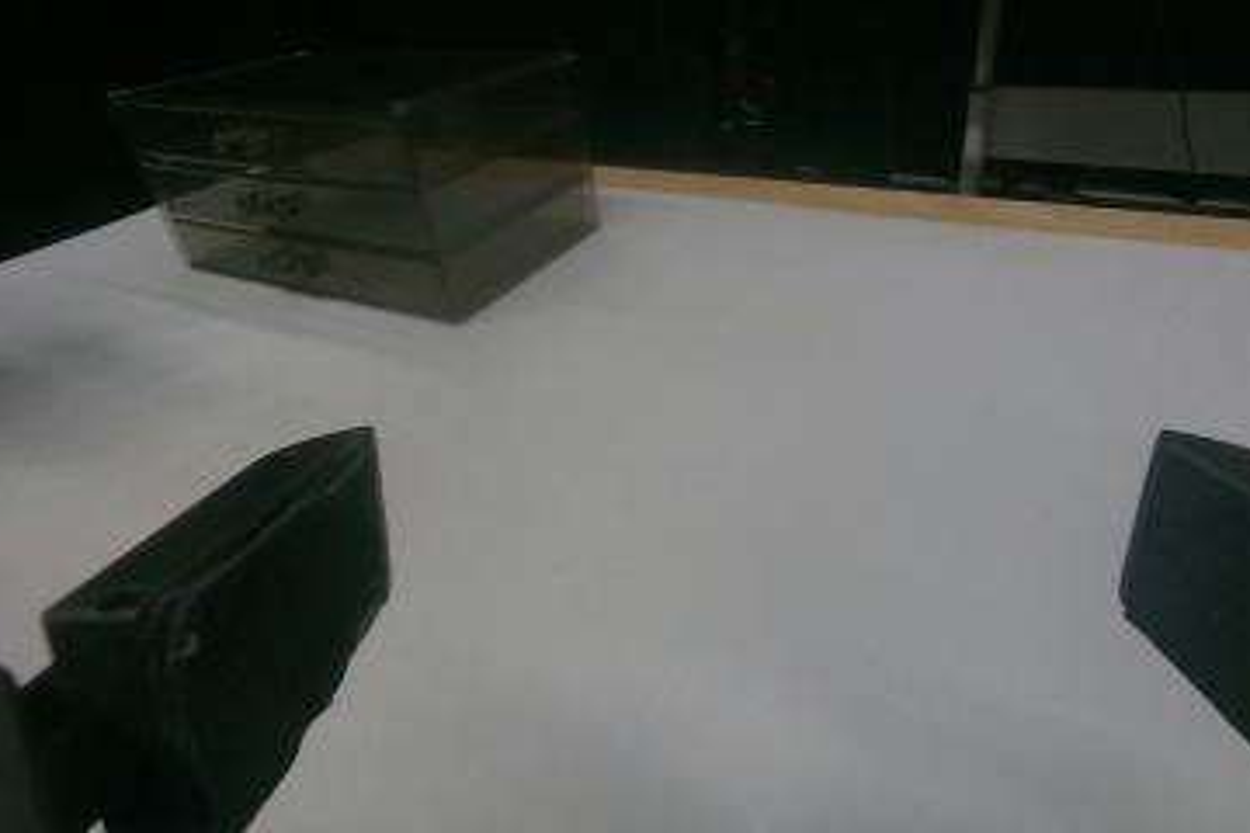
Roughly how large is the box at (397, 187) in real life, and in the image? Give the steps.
Physical size ≈ 26.1 cm
Opposite edges: (151, 187), (592, 187)
Apparent size = 592 - 151 = 441 px
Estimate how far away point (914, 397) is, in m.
0.292
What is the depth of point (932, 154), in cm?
170.7
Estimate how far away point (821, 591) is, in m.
0.220
